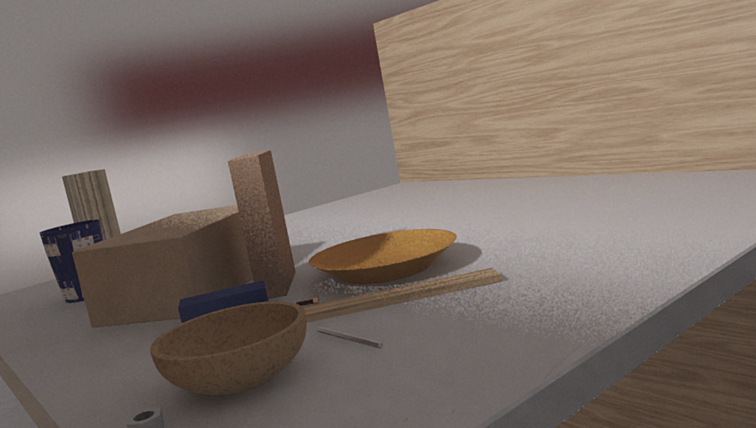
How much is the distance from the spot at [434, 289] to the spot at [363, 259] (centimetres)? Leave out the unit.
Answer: 17.1
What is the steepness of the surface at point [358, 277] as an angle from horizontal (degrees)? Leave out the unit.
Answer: 38
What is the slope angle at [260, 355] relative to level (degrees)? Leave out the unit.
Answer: 82
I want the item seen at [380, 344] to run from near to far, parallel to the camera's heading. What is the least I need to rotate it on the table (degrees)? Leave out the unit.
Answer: 39
